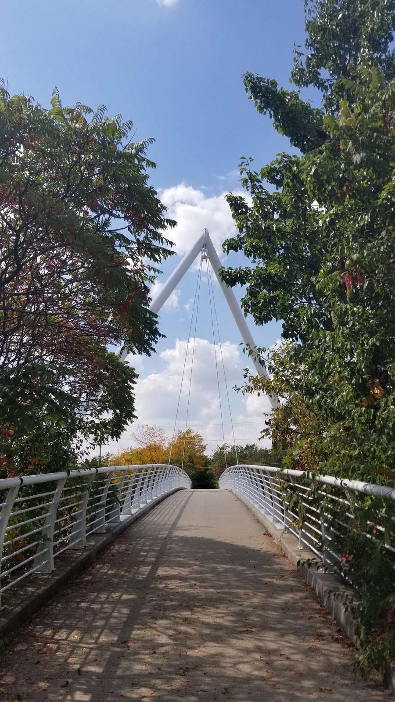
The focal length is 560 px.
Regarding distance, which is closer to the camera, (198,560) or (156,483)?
(198,560)

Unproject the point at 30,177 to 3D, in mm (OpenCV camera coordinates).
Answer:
(-1843, -1911, 6199)

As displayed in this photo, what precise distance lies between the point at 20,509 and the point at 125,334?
331 centimetres

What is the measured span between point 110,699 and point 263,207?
6960mm

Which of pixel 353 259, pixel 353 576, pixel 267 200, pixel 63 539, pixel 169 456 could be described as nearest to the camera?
pixel 353 576

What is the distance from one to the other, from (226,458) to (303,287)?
5325 cm

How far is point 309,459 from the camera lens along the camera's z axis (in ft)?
23.8

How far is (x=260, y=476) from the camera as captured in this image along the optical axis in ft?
44.7

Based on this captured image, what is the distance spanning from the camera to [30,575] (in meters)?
5.62

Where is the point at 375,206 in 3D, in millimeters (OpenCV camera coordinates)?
(1779, -1445, 5613)

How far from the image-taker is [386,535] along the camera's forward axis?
10.2ft

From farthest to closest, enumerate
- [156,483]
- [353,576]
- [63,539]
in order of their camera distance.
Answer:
[156,483] > [63,539] > [353,576]

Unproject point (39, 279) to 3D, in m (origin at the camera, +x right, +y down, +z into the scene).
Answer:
(-2.00, -0.90, 7.12)

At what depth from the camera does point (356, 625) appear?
3.77 meters

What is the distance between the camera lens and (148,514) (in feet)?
44.4

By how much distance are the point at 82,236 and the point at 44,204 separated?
637 millimetres

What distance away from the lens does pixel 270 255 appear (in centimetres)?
842

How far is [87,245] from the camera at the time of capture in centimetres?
575

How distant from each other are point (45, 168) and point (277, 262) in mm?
3583

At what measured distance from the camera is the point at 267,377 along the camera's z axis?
10656mm

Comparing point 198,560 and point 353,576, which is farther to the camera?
point 198,560

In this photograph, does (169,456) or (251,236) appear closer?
(251,236)

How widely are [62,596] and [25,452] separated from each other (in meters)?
2.38
